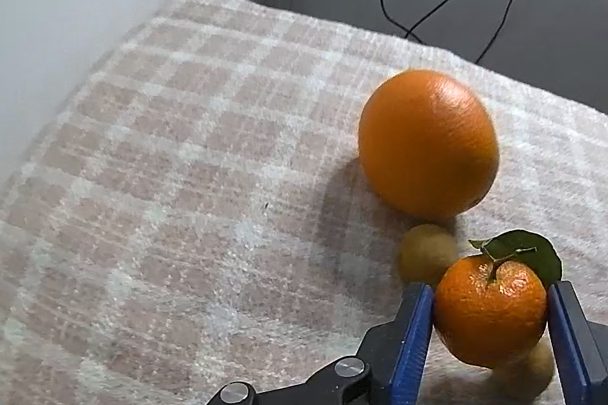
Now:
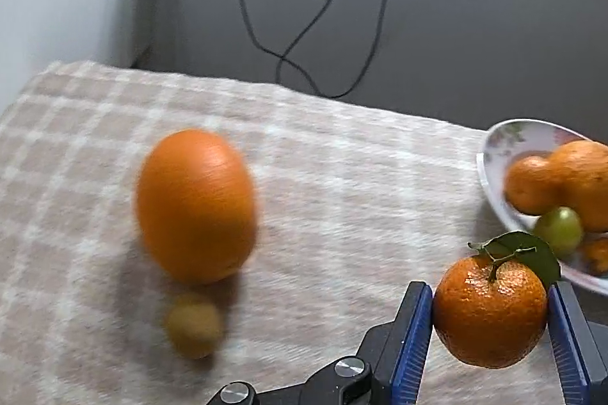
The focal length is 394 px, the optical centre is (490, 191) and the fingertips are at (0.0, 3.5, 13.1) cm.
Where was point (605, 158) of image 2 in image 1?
out of view
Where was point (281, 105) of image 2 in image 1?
[458, 71]
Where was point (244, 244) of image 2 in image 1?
[486, 184]
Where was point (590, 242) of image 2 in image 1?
out of view
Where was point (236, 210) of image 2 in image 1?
[485, 152]
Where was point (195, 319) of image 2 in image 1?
[446, 249]
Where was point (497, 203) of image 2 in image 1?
out of view
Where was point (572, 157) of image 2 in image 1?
out of view
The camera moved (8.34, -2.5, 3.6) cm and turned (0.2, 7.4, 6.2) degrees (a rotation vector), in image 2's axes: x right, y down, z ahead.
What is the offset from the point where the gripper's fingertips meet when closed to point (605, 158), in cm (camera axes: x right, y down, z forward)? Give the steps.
Match in image 1: out of view, so can't triangulate
Depth ≈ 27.0 cm
Right of the camera ≈ 8.1 cm
Down from the camera ≈ -2.3 cm
From the fingertips = (right, down, depth) - fingertips = (8.1, -2.3, 27.0) - (0.0, 3.5, 13.1) = (8.1, -5.8, 13.9) cm
Between the fingers? no
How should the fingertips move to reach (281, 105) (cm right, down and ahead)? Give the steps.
Match in image 1: (458, 71)
Lens distortion: too large to triangulate
Depth ≈ 26.1 cm
Right of the camera ≈ -15.7 cm
Down from the camera ≈ -6.4 cm
From the fingertips = (right, down, depth) - fingertips = (-15.7, -6.4, 26.1) - (0.0, 3.5, 13.1) = (-15.7, -9.9, 13.0) cm
Between the fingers? no
